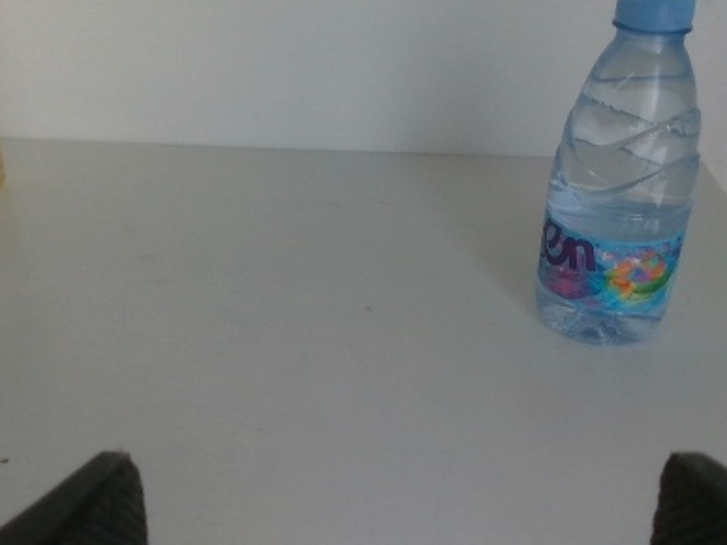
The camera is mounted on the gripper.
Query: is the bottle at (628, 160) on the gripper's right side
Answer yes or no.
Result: Yes
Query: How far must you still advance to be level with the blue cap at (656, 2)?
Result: Approximately 26.1 centimetres
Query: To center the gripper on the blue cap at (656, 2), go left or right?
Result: Right
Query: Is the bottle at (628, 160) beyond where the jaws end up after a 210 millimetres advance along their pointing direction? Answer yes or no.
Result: Yes
